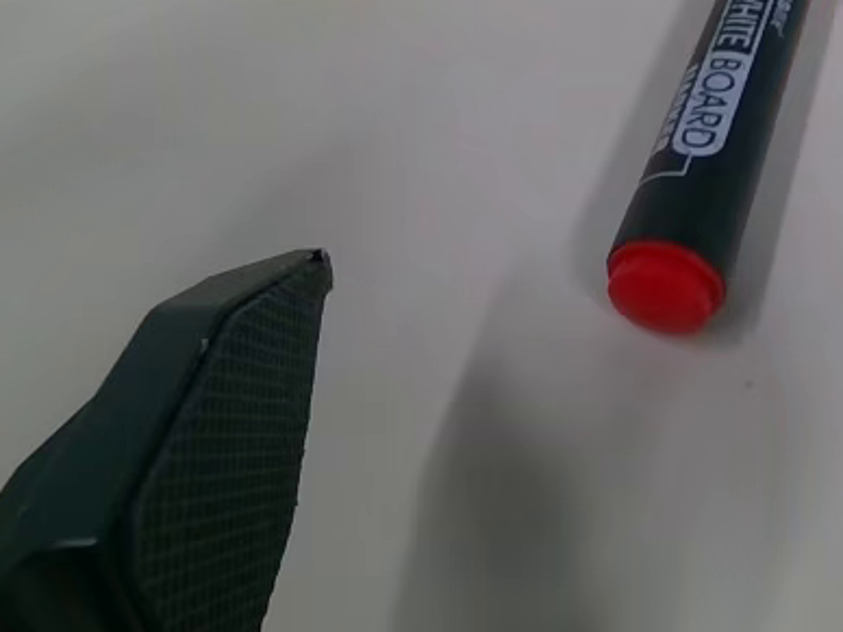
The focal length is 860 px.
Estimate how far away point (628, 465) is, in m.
0.124
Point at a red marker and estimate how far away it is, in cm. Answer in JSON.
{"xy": [674, 250], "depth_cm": 12.8}
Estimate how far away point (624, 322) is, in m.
0.140
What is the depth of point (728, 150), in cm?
14.2
